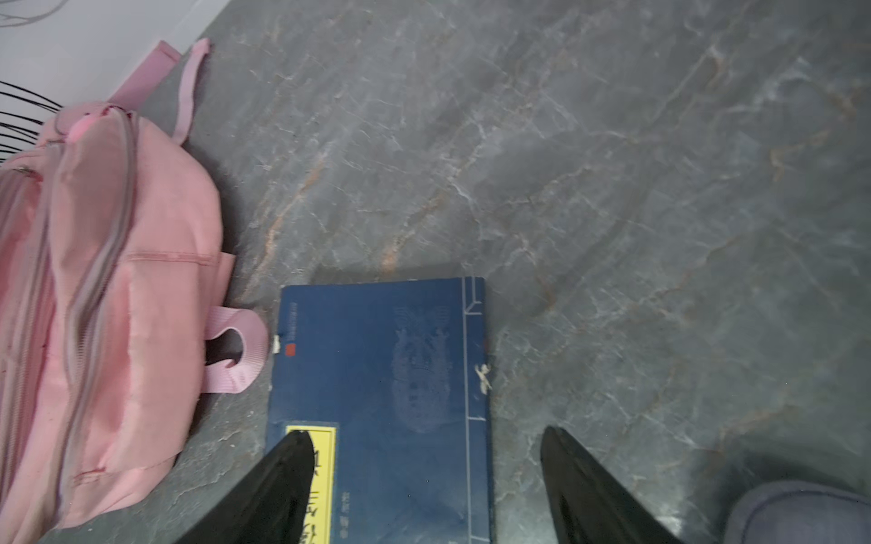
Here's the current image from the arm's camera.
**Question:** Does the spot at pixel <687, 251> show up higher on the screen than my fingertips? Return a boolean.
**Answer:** True

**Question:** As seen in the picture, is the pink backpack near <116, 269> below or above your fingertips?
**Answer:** Above

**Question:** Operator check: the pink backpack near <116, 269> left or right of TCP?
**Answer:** left

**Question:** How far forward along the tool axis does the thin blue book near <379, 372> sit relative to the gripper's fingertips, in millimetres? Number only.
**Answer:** 69

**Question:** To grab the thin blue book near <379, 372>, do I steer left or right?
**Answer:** left

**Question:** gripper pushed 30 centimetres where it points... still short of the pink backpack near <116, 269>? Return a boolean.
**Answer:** False

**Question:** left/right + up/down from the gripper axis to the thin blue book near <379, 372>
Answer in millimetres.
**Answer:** 25 to the left, 40 down

